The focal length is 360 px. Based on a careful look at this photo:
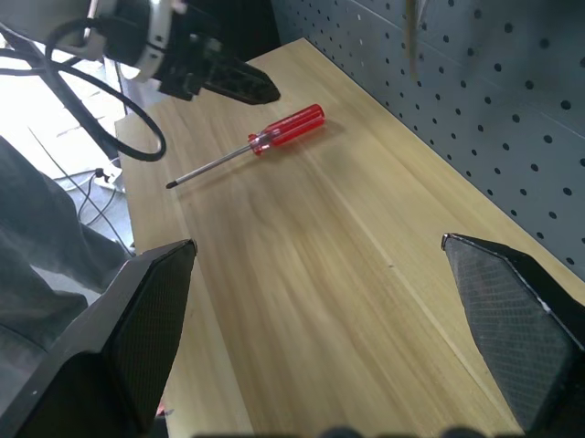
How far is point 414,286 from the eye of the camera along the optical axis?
0.848ft

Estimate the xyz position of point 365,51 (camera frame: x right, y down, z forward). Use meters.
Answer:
(0.079, -0.167, 0.357)

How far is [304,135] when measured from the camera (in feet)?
1.230

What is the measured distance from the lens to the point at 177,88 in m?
0.269

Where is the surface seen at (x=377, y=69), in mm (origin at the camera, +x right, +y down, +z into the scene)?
(90, -145, 351)

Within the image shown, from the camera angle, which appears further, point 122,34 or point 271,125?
point 271,125

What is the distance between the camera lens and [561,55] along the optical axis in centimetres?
18.2

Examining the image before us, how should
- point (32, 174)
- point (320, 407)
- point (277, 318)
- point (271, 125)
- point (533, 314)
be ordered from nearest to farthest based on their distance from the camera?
1. point (533, 314)
2. point (320, 407)
3. point (277, 318)
4. point (271, 125)
5. point (32, 174)

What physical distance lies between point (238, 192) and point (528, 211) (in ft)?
0.789

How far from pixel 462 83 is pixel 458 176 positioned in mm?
81

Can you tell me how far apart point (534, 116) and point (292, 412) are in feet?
0.780

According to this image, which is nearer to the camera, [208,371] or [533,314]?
[533,314]

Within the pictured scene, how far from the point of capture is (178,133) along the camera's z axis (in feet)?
1.396

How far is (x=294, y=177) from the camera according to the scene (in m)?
0.344

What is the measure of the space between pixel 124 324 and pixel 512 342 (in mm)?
76

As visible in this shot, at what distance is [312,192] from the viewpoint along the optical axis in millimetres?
329

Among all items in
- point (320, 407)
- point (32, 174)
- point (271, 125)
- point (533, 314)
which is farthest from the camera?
point (32, 174)

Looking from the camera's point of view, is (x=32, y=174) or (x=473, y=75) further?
(x=32, y=174)

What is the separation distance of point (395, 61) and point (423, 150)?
83 mm

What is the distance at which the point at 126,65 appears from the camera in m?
0.249

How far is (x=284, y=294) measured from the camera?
277mm

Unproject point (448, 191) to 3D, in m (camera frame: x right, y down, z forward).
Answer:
(0.135, -0.022, 0.299)

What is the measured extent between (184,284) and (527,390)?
79mm
